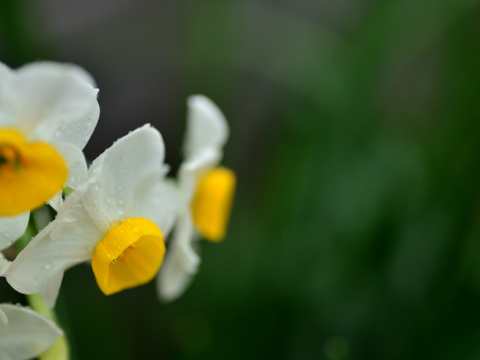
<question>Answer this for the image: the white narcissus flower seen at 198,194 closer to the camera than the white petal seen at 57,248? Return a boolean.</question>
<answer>false</answer>
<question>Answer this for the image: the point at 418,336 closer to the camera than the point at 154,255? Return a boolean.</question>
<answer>false</answer>
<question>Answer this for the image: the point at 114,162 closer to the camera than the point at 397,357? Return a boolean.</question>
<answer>true</answer>
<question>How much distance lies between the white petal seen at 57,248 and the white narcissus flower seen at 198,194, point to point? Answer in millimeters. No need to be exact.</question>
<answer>37</answer>
